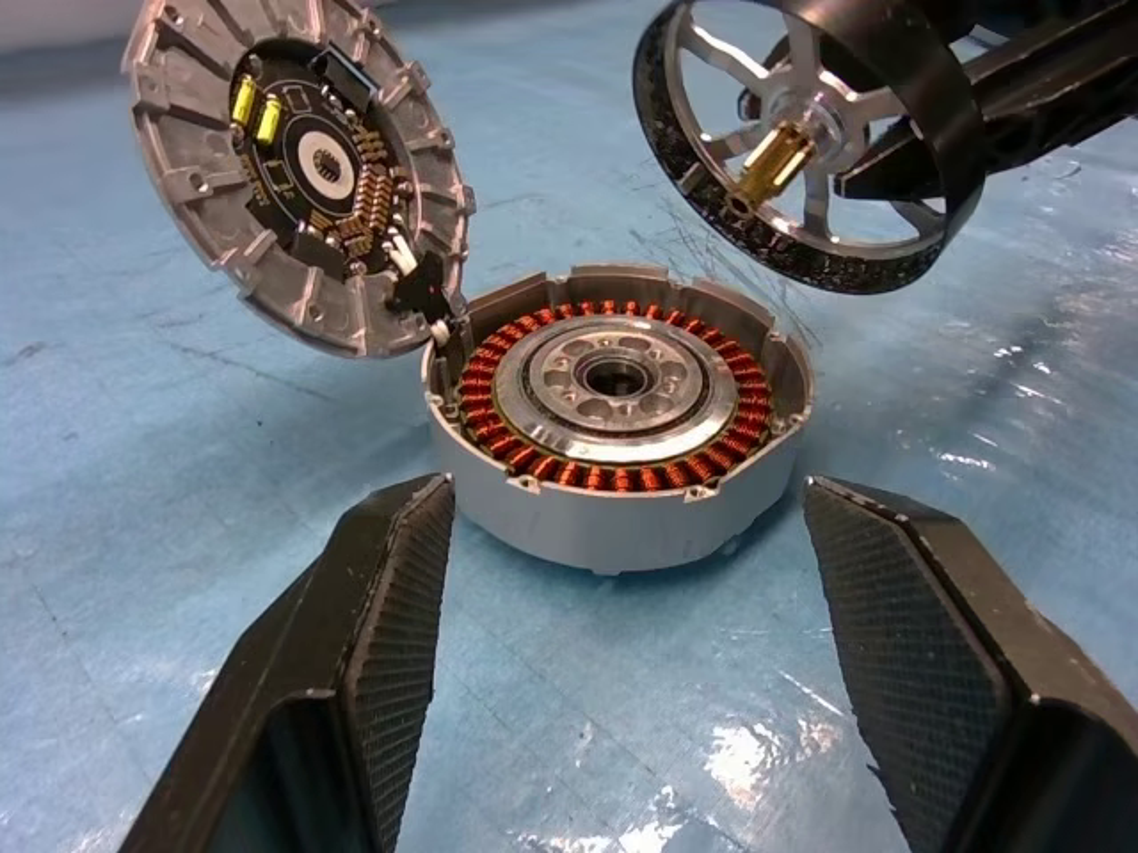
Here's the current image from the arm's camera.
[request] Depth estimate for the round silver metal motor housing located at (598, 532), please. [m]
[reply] Approx. 0.144 meters.
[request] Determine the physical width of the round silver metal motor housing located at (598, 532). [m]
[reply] Approx. 0.084 meters.
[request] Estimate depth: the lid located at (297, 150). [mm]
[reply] Approx. 155 millimeters.
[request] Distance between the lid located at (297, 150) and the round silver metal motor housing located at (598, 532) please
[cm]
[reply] Approx. 10.7 centimeters.
